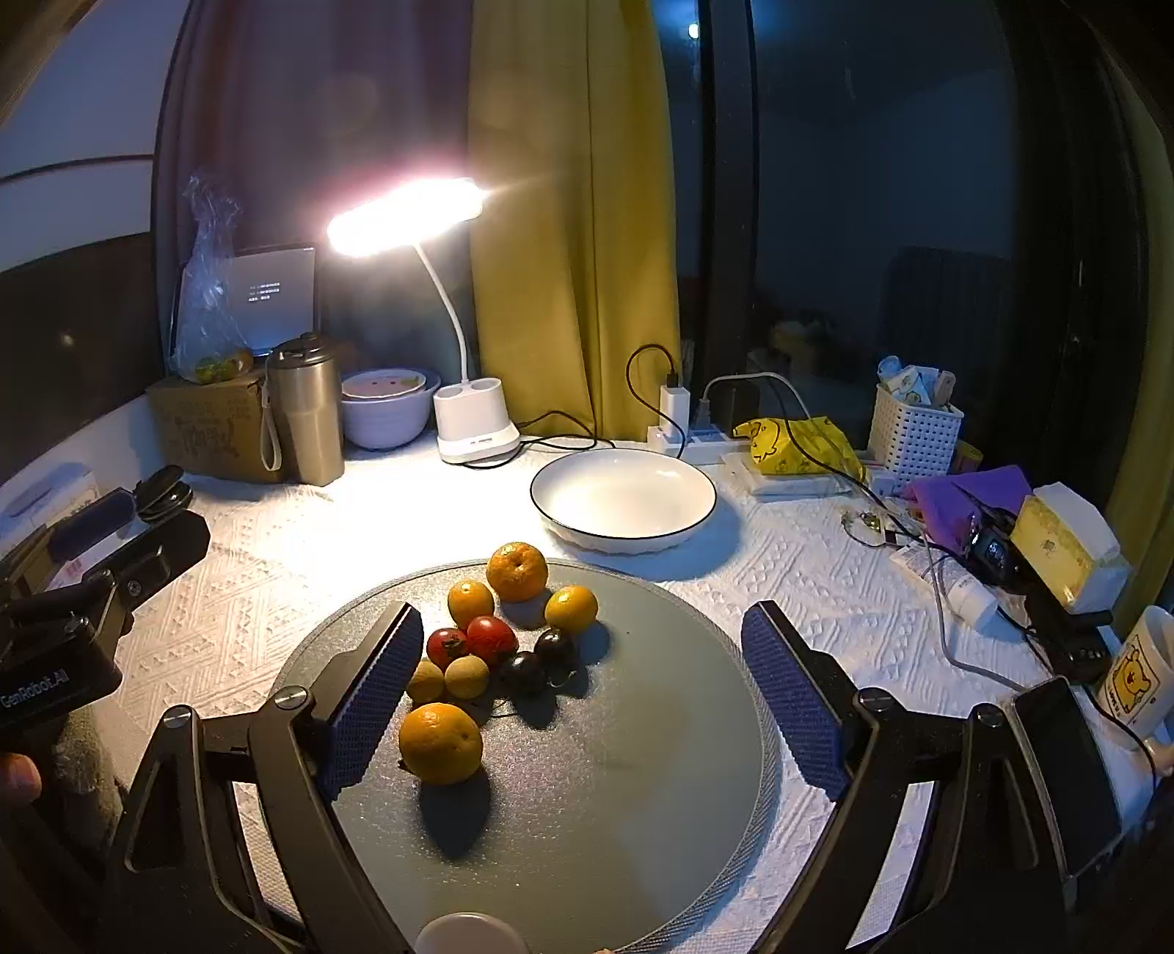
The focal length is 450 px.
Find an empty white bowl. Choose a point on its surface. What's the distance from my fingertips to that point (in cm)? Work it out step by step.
Where the fingertips would meet: at (585, 605), depth: about 12.9 cm
Empty white bowl: at (623, 499), depth: about 45.6 cm
Ahead = object depth - fingertip depth = 45.6 - 12.9 = 32.7 cm
Right of the fingertips: about 4.1 cm
Down from the fingertips: about -1.8 cm
Total distance = sqrt(ahead^2 + right^2 + down^2) = sqrt(32.7^2 + 4.1^2 + (-1.8)^2) = 33.0 cm
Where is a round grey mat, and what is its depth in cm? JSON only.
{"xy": [632, 734], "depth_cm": 22.5}
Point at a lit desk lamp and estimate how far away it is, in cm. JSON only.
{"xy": [470, 425], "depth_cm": 56.3}
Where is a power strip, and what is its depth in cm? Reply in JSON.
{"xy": [697, 440], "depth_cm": 54.3}
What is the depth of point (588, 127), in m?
0.401
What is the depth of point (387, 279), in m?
0.565
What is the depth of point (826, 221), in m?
0.497
